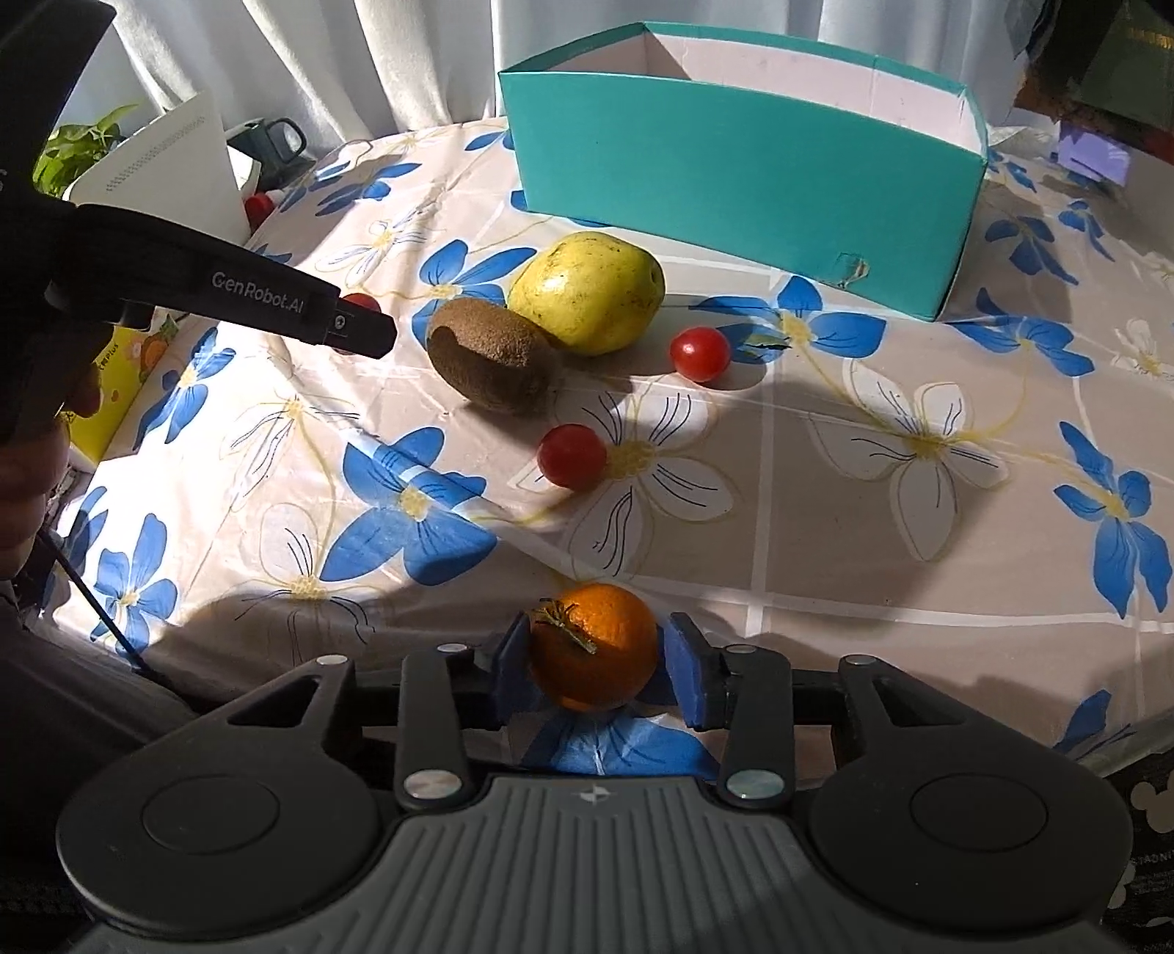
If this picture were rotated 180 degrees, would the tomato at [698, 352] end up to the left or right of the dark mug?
Left.
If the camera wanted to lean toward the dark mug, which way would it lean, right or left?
Left.
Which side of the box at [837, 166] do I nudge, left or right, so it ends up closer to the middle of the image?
Right.
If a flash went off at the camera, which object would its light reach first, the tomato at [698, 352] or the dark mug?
The tomato.
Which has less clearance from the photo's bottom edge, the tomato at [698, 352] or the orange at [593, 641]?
The orange.
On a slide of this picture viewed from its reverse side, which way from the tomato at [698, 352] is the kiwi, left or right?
Right.
